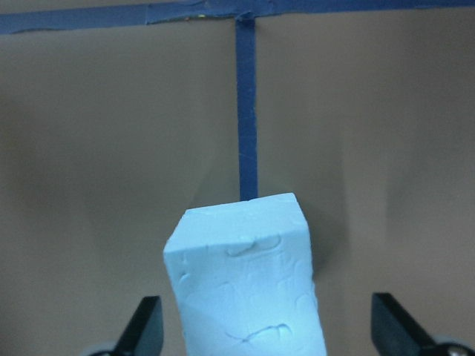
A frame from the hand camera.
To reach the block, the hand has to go left.
